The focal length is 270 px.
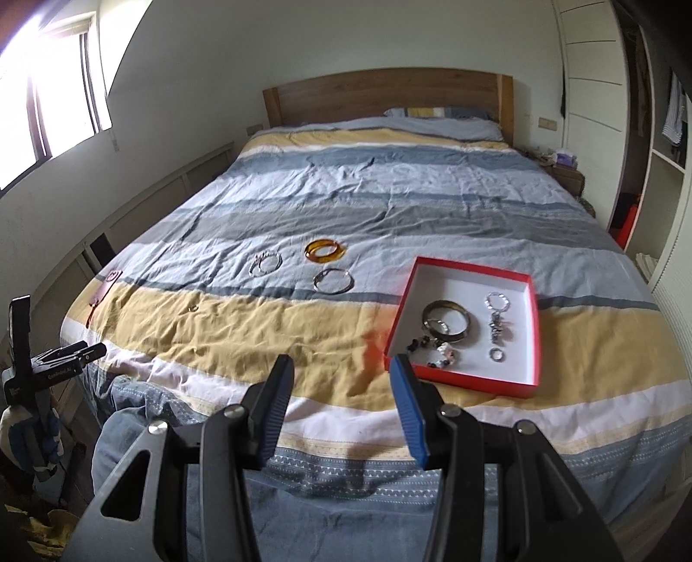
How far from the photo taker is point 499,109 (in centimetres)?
127.7

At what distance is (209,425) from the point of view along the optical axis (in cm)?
6.7

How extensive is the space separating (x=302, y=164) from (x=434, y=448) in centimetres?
126.3

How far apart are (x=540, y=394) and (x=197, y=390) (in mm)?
472

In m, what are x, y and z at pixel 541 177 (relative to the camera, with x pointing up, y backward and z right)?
(0.460, -0.774, 0.803)

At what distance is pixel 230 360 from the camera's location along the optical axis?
35.5 centimetres

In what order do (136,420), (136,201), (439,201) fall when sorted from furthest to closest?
(136,201) > (439,201) > (136,420)

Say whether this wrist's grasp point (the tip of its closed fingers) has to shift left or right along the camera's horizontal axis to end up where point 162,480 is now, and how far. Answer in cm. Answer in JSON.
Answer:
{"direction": "left", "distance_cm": 4.7}

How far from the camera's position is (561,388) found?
0.805ft

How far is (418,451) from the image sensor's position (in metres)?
0.066

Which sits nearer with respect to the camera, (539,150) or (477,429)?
(477,429)

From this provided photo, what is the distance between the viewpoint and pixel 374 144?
125.5 centimetres

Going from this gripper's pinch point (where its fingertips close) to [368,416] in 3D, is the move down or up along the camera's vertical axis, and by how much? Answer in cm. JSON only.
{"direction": "down", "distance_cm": 10.8}

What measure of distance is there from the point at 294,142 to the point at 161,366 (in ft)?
4.859

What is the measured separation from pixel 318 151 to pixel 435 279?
1145mm

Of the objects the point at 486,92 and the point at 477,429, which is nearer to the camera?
the point at 477,429

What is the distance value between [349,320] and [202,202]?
3.033ft

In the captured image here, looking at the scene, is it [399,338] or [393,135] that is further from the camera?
[393,135]

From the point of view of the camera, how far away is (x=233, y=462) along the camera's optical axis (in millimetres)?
54

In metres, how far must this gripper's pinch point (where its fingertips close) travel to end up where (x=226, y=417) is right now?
0.069

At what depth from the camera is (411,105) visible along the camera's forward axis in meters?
1.466

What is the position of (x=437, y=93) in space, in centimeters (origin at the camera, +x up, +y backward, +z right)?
(134.9, -135.4, 64.6)

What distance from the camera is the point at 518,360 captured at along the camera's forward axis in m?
0.301

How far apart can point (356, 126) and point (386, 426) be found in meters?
1.623

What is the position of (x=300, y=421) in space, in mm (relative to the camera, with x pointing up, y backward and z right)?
(-157, -291, -50)

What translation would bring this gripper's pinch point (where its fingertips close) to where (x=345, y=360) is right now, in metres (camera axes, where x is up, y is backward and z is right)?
(-0.056, -0.219, 0.004)

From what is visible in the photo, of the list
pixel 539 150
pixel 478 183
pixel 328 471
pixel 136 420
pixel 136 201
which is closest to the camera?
pixel 328 471
